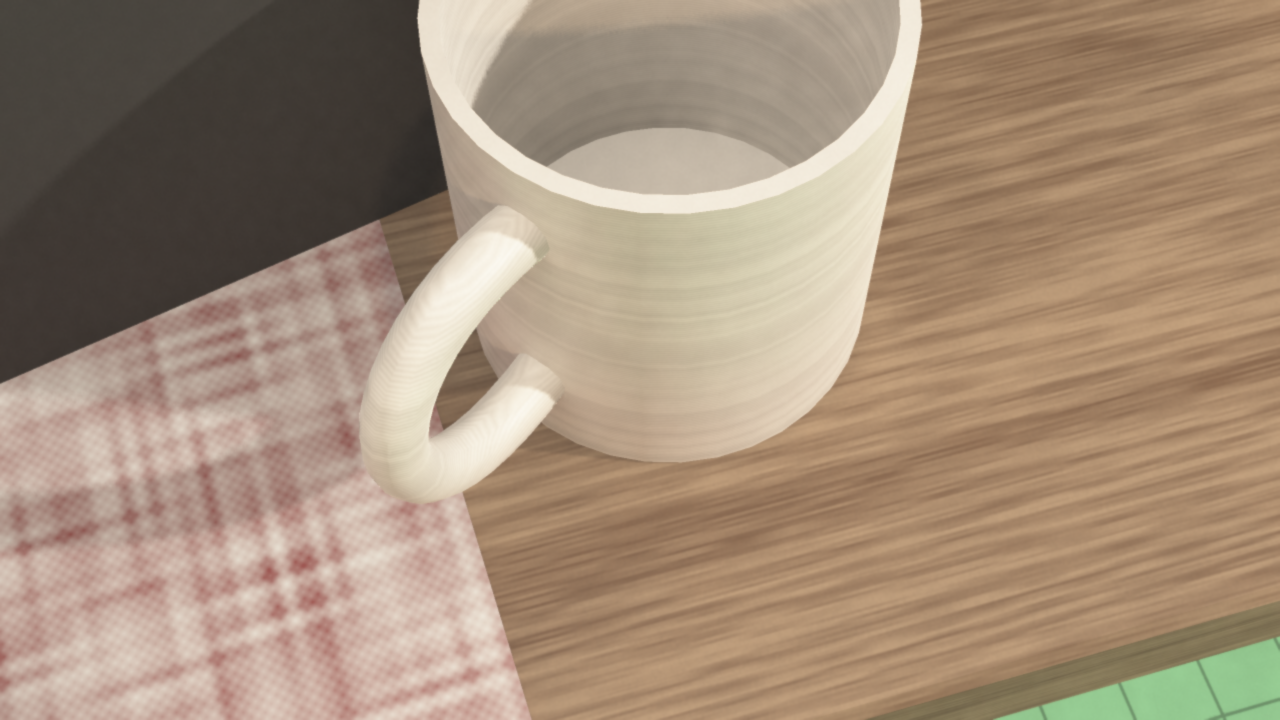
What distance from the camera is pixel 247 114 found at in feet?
0.897

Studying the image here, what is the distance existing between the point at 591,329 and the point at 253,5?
72mm

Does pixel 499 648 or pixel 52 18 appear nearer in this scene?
pixel 52 18

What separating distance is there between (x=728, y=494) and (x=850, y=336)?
1.37 inches

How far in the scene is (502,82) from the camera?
0.926ft

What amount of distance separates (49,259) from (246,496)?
52mm

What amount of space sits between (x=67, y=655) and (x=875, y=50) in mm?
165

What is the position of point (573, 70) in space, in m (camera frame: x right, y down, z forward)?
(-0.012, -0.052, 0.297)

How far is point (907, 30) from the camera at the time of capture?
9.29 inches

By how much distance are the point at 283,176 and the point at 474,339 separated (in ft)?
0.147

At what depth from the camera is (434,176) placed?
0.312 metres

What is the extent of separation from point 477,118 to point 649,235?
0.029 m

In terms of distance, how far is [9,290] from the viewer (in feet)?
0.917

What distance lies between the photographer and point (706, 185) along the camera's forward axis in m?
0.313

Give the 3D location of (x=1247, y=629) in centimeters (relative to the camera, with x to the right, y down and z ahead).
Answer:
(10.7, 4.7, 29.0)

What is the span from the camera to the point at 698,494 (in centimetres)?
28.7

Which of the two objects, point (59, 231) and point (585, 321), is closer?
point (585, 321)

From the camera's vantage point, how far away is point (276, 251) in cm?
30.7

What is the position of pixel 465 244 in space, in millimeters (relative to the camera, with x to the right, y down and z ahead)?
(-24, -16, 230)

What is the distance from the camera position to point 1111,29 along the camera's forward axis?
1.102 ft

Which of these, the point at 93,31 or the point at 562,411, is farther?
the point at 562,411
